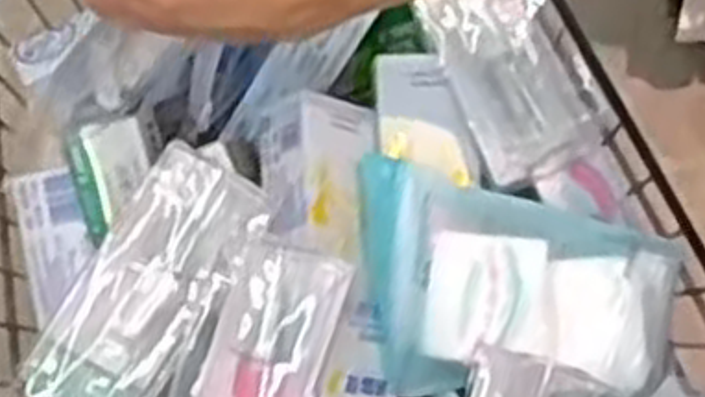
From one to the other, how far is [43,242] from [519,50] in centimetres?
28.8

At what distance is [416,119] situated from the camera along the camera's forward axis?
732mm

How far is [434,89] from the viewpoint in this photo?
0.730m

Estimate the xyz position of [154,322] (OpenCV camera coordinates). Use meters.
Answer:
(-0.101, 0.063, 0.674)

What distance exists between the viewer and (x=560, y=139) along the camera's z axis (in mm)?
700

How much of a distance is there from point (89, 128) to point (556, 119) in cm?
25.1

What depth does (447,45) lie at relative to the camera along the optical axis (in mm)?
716

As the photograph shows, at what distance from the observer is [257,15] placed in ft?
1.871

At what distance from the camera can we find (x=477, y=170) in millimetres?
719

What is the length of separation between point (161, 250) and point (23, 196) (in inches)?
5.14

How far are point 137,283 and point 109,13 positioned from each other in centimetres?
14.2

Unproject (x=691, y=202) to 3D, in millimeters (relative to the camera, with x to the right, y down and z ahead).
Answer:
(364, 4, 1402)

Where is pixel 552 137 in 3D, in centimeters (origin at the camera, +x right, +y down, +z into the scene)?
(10.8, -3.3, 70.4)

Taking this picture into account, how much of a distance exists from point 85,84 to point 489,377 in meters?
0.242

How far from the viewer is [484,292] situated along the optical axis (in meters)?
0.696

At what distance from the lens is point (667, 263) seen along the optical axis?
67.2cm

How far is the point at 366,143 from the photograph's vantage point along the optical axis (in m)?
0.734

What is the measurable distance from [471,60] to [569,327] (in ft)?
0.508
